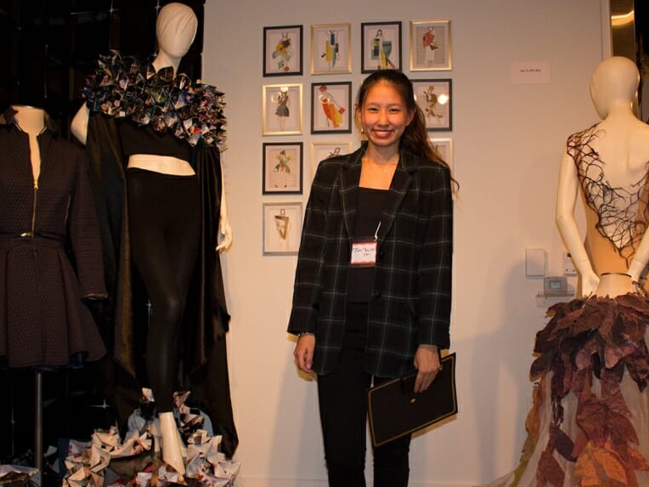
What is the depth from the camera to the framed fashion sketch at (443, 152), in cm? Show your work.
Edges: (451, 137), (451, 169)
Real size parallel to the image plane ≈ 15.8 cm
Size in pixels = 169 − 137 = 32 px
Focal length ≈ 570 px
Distance = focal length × real size / size in pixels = 570 × 15.8 / 32 = 281.4 cm
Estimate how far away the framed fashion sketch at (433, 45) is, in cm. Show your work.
Edges: (430, 20), (430, 71)
Real size parallel to the image plane ≈ 25.7 cm
Size in pixels = 71 − 20 = 51 px
Distance = focal length × real size / size in pixels = 570 × 25.7 / 51 = 287.2 cm
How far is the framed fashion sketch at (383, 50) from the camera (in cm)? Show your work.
Edges: (369, 22), (369, 73)
Real size parallel to the image plane ≈ 26.1 cm
Size in pixels = 73 − 22 = 51 px
Distance = focal length × real size / size in pixels = 570 × 26.1 / 51 = 291.7 cm
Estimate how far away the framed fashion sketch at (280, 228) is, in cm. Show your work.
Edges: (282, 202), (282, 255)
Real size parallel to the image plane ≈ 27.0 cm
Size in pixels = 255 − 202 = 53 px
Distance = focal length × real size / size in pixels = 570 × 27.0 / 53 = 290.4 cm
